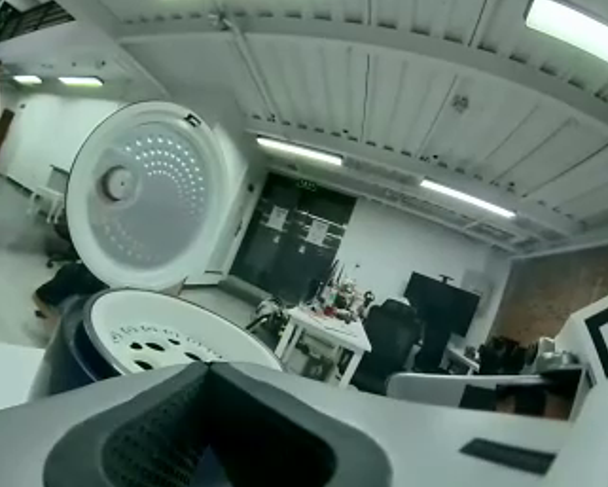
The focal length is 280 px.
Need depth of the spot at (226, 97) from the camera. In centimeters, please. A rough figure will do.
337 centimeters

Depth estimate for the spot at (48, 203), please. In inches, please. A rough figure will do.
102 inches

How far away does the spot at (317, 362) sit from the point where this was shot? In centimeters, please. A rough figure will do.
287 centimeters

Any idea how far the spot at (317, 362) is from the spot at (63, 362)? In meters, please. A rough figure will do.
2.94 meters

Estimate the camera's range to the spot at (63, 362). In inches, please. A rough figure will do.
6 inches

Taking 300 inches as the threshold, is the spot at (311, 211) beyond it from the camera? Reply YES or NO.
NO

